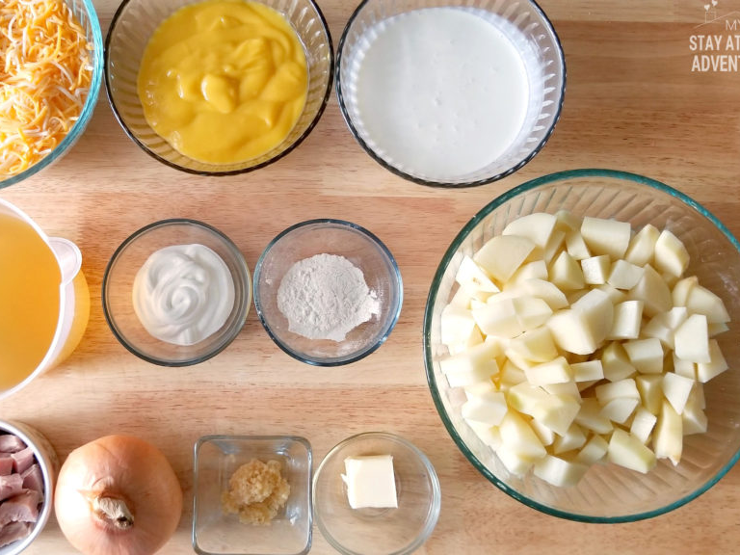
the square glass dish camera distance - 56.5 centimetres
the small glass bowl of flour at (329, 292) depth (from camera) - 57.8 centimetres
depth reading for the spot at pixel (712, 32) - 59.6 centimetres
the clear glass bowl at (722, 391) camera range - 53.6 centimetres
depth to the small glass bowl of sour cream at (176, 292) - 56.4 centimetres
range to the spot at pixel (364, 284) - 58.6 centimetres
camera depth of the spot at pixel (382, 219) - 58.8 centimetres
